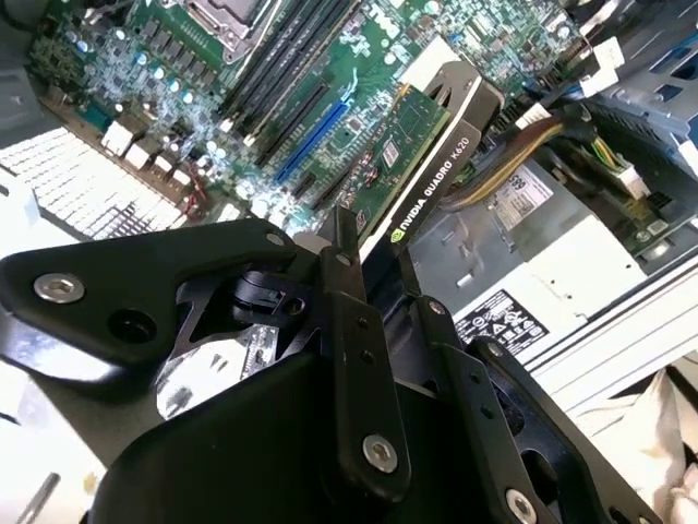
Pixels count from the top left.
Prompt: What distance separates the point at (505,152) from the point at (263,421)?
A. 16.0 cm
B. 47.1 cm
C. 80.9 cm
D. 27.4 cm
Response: D.

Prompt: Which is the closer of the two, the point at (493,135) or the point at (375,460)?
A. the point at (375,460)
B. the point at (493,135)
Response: A.

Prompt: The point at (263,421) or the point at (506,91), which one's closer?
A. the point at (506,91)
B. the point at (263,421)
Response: B.

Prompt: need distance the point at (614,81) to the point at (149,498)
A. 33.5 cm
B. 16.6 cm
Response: A.

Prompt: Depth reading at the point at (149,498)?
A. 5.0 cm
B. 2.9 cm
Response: A.

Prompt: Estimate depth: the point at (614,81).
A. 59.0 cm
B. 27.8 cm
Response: B.

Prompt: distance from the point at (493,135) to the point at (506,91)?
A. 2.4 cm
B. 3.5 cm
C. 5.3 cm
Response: B.

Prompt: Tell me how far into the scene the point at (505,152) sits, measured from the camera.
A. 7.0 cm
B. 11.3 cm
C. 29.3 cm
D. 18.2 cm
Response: C.

